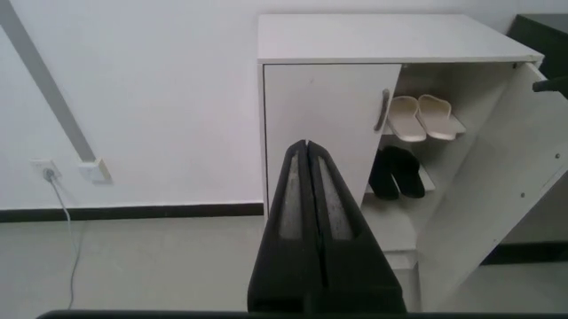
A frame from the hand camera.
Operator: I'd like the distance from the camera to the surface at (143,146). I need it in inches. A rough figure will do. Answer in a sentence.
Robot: The surface at (143,146) sits about 40 inches away.
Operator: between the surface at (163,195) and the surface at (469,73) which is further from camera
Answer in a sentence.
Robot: The surface at (163,195) lies farther out.
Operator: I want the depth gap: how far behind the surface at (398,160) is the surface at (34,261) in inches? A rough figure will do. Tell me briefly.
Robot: Roughly 6 inches.
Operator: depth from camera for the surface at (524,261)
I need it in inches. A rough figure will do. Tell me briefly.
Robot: 47 inches or so.
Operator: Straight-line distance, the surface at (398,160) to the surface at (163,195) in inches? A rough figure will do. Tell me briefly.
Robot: About 36 inches.
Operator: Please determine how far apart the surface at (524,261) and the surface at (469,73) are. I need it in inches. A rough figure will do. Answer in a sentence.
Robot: They're about 36 inches apart.
